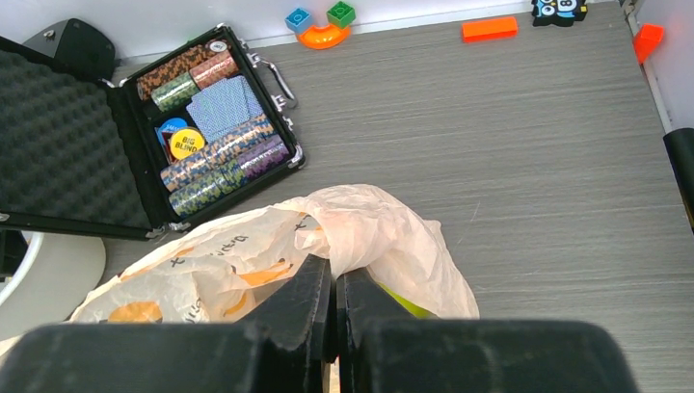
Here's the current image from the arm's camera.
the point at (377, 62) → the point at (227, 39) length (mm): 241
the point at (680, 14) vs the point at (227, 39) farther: point at (227, 39)
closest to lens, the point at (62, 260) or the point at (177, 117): point at (62, 260)
